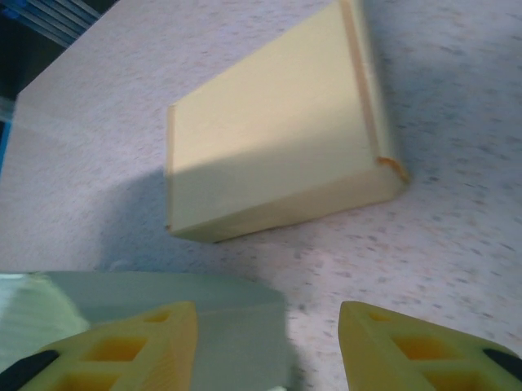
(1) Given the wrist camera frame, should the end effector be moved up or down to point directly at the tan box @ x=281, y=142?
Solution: up
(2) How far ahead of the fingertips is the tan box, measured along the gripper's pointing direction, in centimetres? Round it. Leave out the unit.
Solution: 10
